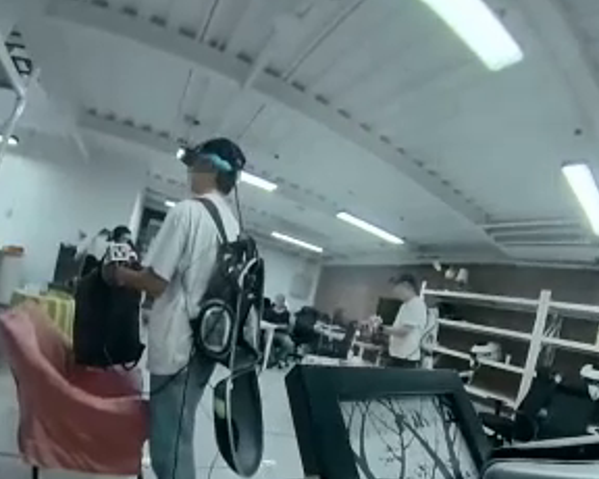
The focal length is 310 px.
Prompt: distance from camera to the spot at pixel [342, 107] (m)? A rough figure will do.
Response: 2.9 meters.

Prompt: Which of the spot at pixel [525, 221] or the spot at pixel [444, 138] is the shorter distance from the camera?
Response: The spot at pixel [444, 138].

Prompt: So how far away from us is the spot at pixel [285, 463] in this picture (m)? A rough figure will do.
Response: 1.9 meters.

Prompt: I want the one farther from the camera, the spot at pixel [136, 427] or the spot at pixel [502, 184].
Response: The spot at pixel [502, 184].

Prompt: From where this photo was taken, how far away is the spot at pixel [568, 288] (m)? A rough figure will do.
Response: 3.2 meters.

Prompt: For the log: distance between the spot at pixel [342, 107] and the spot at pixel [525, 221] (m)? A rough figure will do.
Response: 2.6 meters.

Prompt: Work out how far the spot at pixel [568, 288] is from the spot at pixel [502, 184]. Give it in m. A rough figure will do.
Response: 1.8 meters.

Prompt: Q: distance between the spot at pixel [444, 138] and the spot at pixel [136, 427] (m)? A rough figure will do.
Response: 3.2 meters.

